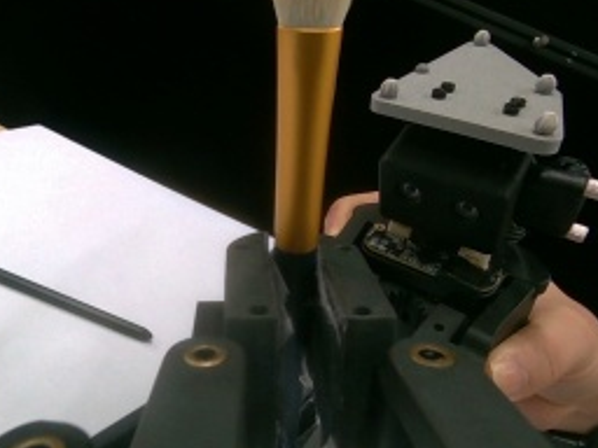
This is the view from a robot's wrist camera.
Based on this photo, what's the distance between the thin black brush at <33, 288> and the spot at <64, 418>? No need to be exact.
=> Approx. 95 millimetres.
At what distance from the camera does the spot at <330, 297> appear? No need to be exact.
=> Approx. 85 millimetres.
How far away from the viewer does the thin black brush at <33, 288> sit? No need to be exact.
=> Approx. 281 millimetres.
